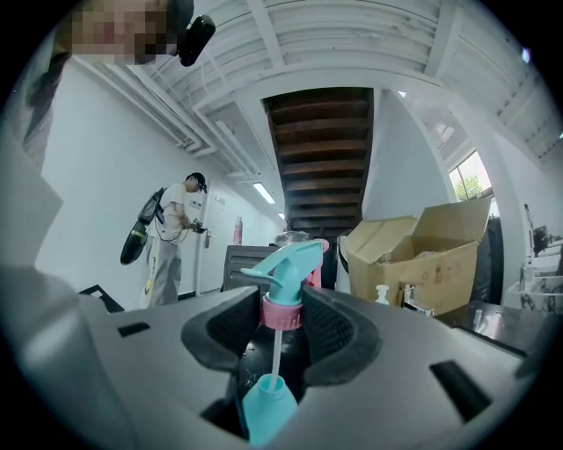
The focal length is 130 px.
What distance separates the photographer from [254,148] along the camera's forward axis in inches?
80.21

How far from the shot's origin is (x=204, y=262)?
6.628 ft

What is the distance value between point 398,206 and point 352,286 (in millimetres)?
1059

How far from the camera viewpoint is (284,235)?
1.64 metres

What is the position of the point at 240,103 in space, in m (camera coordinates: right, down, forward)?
(-0.438, -1.321, 1.125)

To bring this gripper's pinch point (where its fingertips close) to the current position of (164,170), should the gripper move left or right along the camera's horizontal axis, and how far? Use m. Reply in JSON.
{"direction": "left", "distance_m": 1.496}

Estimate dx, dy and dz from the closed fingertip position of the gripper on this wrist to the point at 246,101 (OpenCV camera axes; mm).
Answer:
(-358, -1373, 1002)

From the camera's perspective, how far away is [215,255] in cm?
229.5

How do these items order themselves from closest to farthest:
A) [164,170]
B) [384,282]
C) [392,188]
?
[384,282]
[392,188]
[164,170]

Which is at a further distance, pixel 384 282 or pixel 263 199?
pixel 263 199

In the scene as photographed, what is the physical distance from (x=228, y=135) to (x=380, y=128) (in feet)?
6.40

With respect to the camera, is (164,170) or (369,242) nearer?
(369,242)

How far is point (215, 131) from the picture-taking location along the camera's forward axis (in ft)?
4.60

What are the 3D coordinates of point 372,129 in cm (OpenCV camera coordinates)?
(108.2, -110.4, 117.7)

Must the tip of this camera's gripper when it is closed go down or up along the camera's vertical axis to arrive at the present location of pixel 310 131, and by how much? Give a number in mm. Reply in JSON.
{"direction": "up", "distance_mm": 1159}

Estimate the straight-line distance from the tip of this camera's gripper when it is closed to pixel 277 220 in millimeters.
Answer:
4473

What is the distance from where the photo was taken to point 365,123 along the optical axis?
118.5cm

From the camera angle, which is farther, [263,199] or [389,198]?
[263,199]

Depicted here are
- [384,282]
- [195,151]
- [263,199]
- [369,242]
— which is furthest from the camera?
[263,199]

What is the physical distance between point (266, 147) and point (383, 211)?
73.57 inches

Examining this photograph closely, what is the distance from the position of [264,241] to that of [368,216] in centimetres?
328.9

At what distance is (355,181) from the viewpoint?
68.30 inches

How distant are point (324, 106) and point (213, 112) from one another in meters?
1.39

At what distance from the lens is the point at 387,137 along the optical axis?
109.1 cm

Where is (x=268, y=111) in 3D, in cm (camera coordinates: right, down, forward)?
(-13.6, -130.1, 126.2)

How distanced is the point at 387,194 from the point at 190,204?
2.70 m

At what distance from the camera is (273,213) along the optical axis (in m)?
4.61
